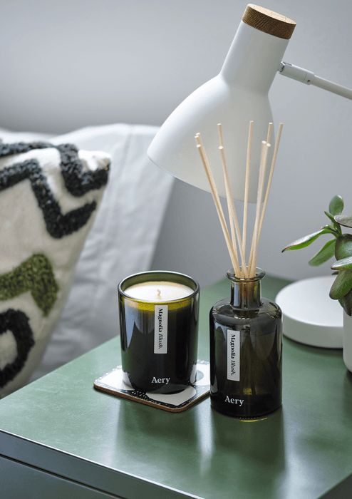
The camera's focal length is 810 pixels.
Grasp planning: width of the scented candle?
The width across the scented candle works out to 7.6 centimeters.
